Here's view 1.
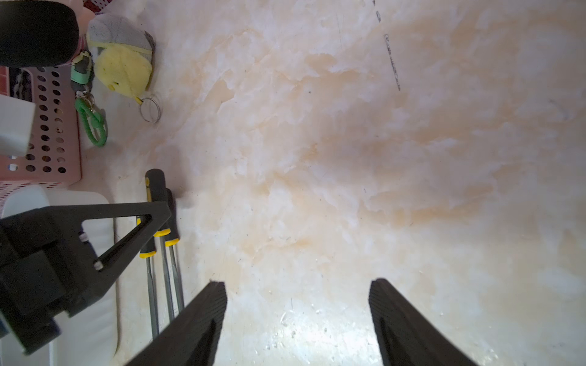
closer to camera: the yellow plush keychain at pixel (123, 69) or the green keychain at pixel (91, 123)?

the yellow plush keychain

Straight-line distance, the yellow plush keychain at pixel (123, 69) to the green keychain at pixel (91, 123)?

5.5 inches

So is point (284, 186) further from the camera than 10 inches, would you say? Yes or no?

no

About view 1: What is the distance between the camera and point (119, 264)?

6.2 inches

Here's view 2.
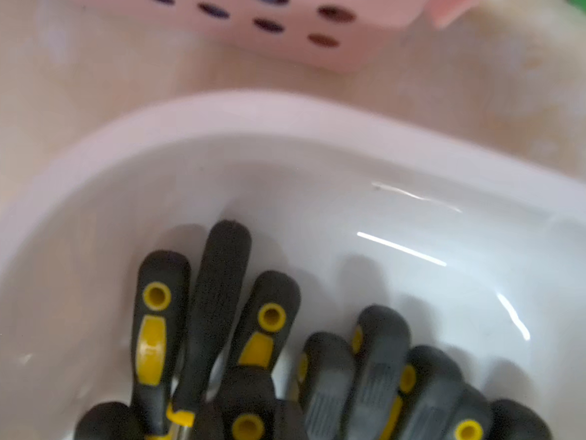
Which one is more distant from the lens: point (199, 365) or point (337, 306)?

point (337, 306)

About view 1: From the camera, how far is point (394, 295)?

3.1 inches

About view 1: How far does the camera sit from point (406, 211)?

5.8 inches

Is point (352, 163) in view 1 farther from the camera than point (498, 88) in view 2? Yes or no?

yes

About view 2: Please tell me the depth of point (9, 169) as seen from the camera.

4.1 inches

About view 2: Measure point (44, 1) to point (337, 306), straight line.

5.4 inches

